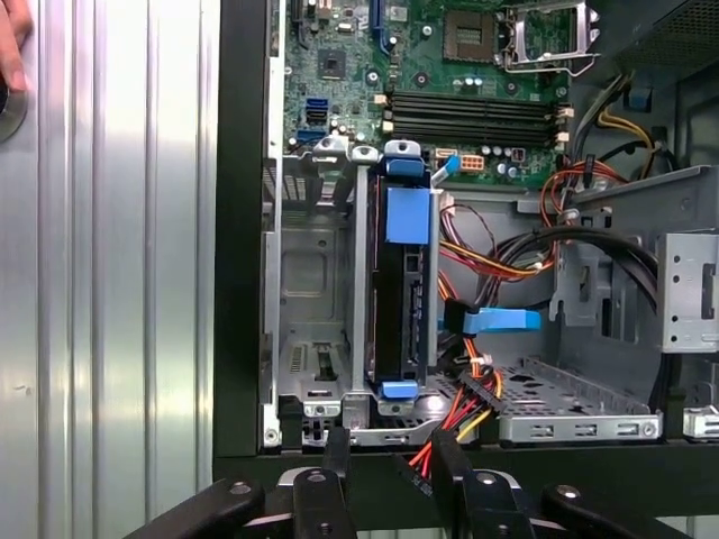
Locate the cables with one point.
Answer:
(472, 410)

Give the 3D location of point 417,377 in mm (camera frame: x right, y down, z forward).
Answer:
(29, 51, 220)

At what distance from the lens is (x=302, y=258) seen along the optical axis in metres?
0.363

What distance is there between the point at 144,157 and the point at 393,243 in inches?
9.70

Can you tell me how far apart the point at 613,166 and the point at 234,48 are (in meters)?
0.343

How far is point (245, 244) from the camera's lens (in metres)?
0.189

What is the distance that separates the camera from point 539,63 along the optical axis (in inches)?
14.19

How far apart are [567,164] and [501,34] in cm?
12.1

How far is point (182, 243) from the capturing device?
14.08 inches

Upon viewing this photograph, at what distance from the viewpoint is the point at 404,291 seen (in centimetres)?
21.8

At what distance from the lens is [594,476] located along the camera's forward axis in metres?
0.209

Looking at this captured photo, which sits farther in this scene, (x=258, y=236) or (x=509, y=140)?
(x=509, y=140)

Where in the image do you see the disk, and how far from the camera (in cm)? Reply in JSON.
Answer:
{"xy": [402, 288], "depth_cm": 21.8}

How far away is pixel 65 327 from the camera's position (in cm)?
34.7

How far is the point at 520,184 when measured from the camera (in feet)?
1.210

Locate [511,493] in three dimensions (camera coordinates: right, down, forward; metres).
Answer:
(0.035, 0.050, 0.102)

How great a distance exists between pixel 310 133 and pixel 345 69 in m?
0.061

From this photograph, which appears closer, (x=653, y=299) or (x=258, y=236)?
(x=258, y=236)

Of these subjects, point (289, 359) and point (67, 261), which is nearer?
point (289, 359)
